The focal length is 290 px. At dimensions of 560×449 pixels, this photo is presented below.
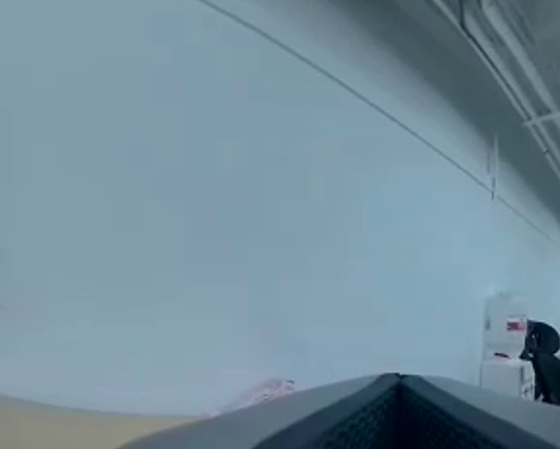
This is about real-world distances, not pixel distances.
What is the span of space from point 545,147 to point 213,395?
3117 mm

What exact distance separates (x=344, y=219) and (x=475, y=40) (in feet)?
4.733

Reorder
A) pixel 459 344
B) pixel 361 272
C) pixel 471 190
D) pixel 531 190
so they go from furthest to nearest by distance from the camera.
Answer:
pixel 531 190, pixel 471 190, pixel 459 344, pixel 361 272

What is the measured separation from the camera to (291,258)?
112.2 centimetres

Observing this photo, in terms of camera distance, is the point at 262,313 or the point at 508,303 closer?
the point at 262,313

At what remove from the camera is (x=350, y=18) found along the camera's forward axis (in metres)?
1.466

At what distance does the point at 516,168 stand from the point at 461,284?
1733mm

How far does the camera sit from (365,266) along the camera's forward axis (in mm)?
1263

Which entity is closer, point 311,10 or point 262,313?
point 262,313

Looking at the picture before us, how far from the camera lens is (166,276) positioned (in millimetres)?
937

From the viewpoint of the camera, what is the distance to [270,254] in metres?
1.087

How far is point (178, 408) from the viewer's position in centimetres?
86.8

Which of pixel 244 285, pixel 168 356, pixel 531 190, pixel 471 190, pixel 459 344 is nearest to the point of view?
pixel 168 356

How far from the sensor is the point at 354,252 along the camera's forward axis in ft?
4.100

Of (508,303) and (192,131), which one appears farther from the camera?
(508,303)

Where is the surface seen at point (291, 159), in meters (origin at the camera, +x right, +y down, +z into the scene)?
(0.039, -0.258, 1.187)

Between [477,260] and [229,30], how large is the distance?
1.951 m

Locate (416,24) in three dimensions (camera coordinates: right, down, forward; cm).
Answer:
(88.5, -152.8, 179.3)

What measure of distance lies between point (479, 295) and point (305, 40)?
1891 mm

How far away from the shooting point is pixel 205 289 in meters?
0.978

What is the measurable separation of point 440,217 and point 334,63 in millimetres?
1055

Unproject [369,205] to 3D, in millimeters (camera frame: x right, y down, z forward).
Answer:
(406, -89, 1327)

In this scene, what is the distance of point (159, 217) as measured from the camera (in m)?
0.954
